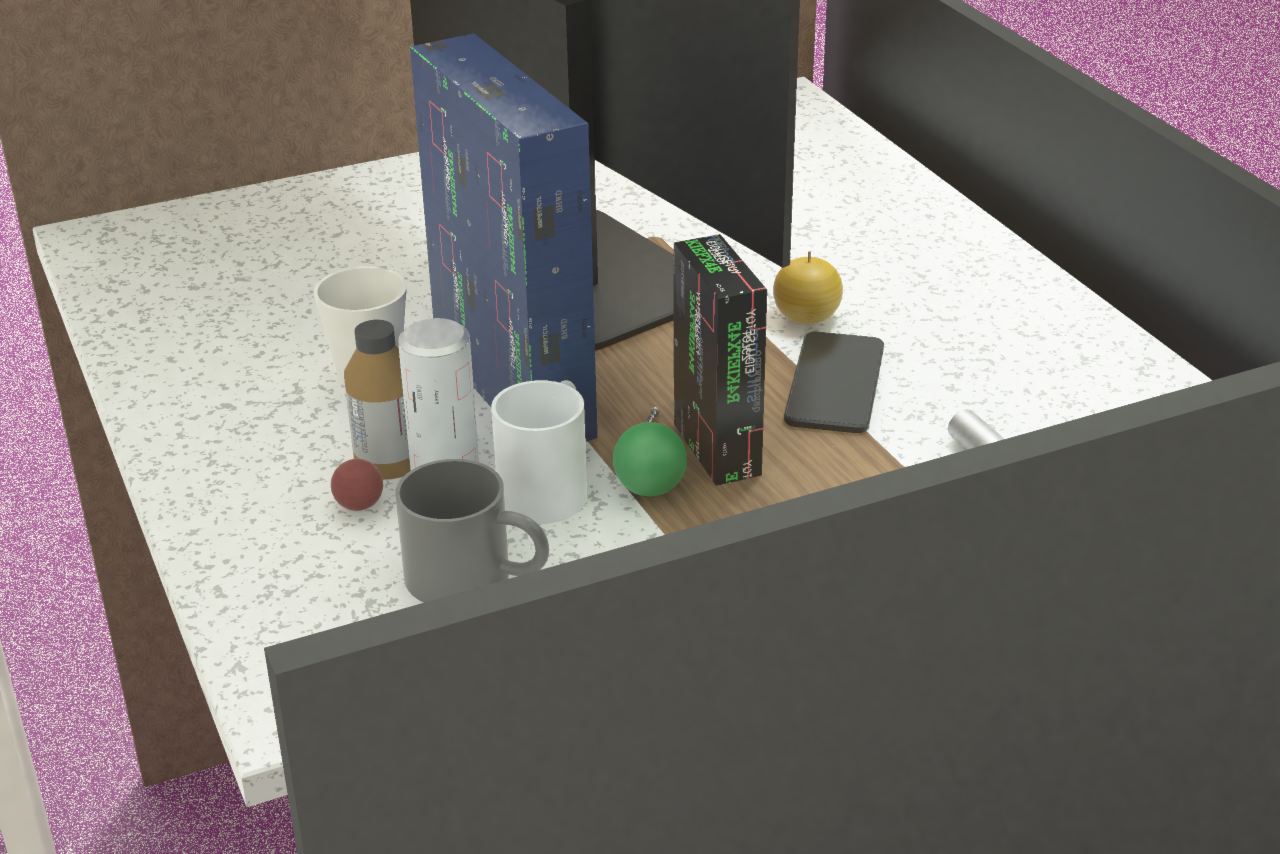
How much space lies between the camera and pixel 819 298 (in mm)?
1604

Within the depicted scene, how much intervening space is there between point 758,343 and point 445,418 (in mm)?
240

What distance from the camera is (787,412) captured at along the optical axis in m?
1.504

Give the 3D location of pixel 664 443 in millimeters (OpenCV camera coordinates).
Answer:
(18, 12, 1392)

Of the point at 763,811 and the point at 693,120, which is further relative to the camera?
the point at 693,120

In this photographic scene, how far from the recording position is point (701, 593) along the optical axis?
89.7cm

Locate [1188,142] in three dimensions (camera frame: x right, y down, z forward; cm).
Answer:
(47.0, -24.4, 158.3)

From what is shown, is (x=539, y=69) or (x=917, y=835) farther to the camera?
(x=539, y=69)

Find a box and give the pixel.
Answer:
[719,357]

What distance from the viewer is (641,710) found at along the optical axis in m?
0.921

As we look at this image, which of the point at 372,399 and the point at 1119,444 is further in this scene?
the point at 372,399

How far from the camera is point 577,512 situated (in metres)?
1.407

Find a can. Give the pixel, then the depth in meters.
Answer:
[438, 391], 1.368 meters

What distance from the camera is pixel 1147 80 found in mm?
3962

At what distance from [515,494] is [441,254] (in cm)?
25.3

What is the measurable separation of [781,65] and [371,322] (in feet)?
1.196

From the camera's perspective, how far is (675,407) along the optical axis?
1.492 metres

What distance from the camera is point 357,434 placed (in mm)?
1432

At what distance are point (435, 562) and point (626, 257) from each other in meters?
0.517
